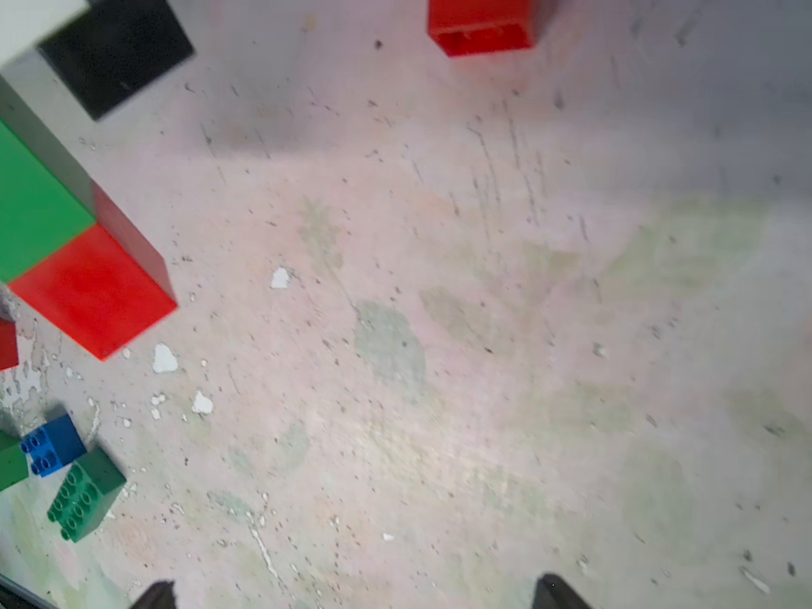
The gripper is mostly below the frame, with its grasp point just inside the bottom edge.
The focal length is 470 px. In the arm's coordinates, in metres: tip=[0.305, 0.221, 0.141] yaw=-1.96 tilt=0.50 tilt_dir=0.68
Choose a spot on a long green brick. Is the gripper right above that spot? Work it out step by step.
Long green brick: at (94, 482)
Going straight down, the gripper lands at: (473, 387)
Gap right in the picture ~ -0.243 m
Gap up in the picture ~ -0.096 m
Picture right, in the arm's axes = (cos(yaw), sin(yaw)) = (cos(-1.96), sin(-1.96)) = (-0.379, -0.925)
Picture up, in the arm's axes = (-sin(yaw), cos(yaw)) = (0.925, -0.379)
Move = gap right * picture right + gap up * picture up = -0.243 * (-0.379, -0.925) + (-0.096) * (0.925, -0.379) = (0.003, 0.261) m
Goal = tip + move = (0.305, 0.221) + (0.003, 0.261) = (0.308, 0.482) m
Distance to move = sqrt(0.003**2 + 0.261**2) = 0.261 m
Lined up (within 0.02 m)? 0.261 >= 0.02, so no
